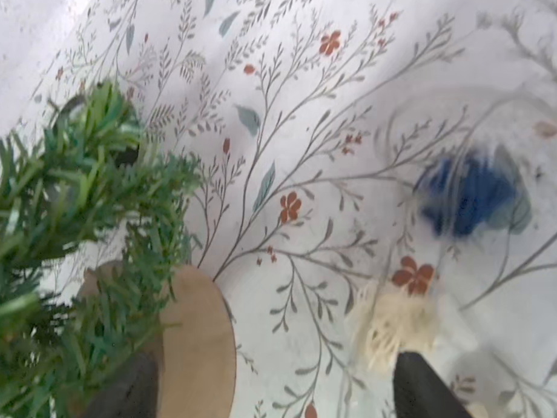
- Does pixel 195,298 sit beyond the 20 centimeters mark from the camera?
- yes
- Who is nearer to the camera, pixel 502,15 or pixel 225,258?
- pixel 502,15
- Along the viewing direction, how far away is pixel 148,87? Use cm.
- about 34.2 centimeters
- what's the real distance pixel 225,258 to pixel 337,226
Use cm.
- about 8.0 centimeters
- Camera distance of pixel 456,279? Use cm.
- about 17.1 centimeters
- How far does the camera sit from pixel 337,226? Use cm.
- about 20.9 centimeters
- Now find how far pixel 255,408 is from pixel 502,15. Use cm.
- about 21.5 centimeters
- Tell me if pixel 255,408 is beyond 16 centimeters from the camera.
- yes
